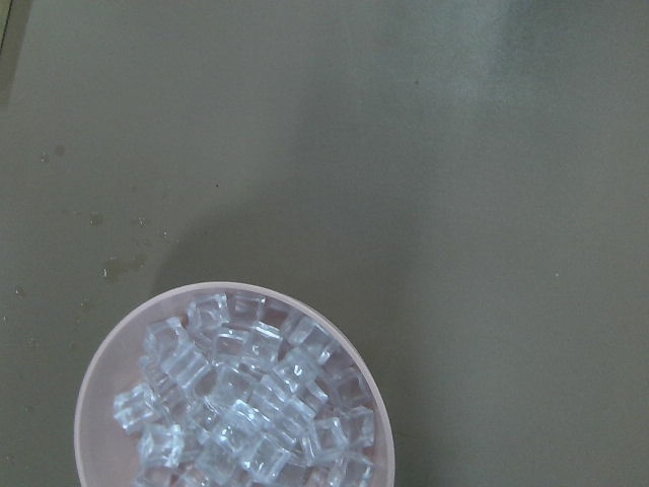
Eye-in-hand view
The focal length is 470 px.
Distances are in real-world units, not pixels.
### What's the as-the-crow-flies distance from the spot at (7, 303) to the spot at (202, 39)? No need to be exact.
About 29 cm apart.

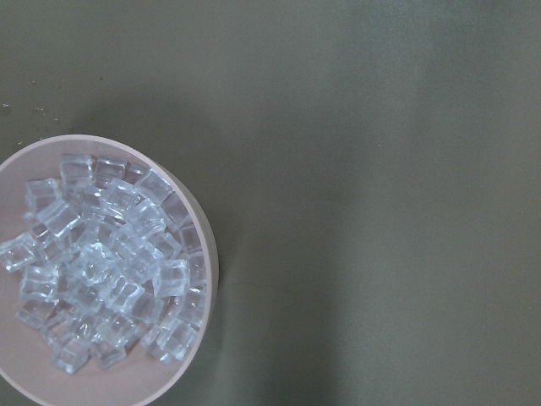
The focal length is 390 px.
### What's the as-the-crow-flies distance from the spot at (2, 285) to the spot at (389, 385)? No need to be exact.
About 33 cm apart.

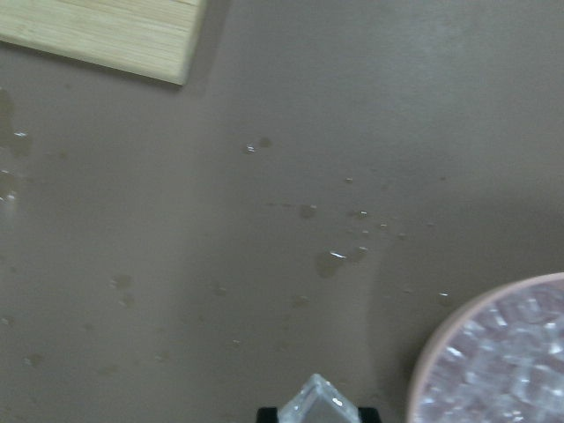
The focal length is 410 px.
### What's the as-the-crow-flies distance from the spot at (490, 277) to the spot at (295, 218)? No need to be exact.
About 16 cm apart.

